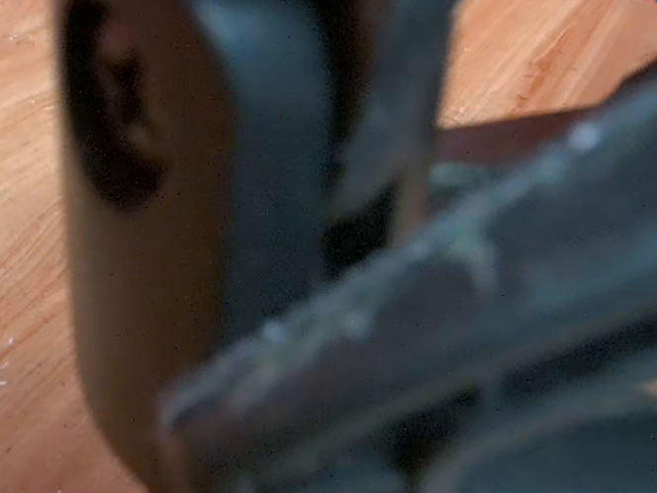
Query: what is distance of the surface at (42, 270) to the camera
Use centimetres.
Result: 24.6 cm
Query: Which is farther out, the surface at (591, 35) or the surface at (9, 109)?
Result: the surface at (591, 35)
Query: The surface at (9, 109) is how far from the surface at (591, 35)? Use centimetres.
Result: 36.5 cm
Query: How far from the camera would you say the surface at (29, 130) is? Use centimetres.
Result: 31.7 cm
Query: What's the range from the camera to the surface at (611, 49)? Use centimetres.
Result: 45.8 cm
